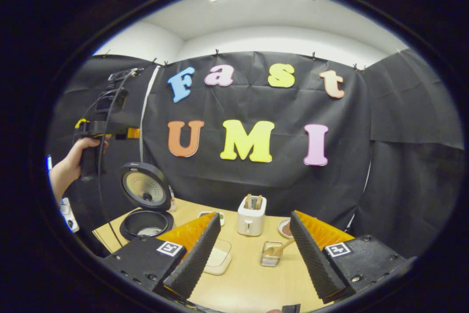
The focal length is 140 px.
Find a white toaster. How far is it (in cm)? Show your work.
Location: (251, 215)
Endpoints: (237, 213), (264, 217)
Span in pixels = sqrt((264 - 237)**2 + (217 - 213)**2) = 27 px
Physical span ~ 12.1 cm
Distance from the camera = focal length * physical span / span in pixels = 140 * 12.1 / 27 = 62.7 cm
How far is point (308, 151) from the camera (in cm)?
87.8
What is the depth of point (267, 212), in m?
0.939
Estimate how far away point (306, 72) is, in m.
0.857
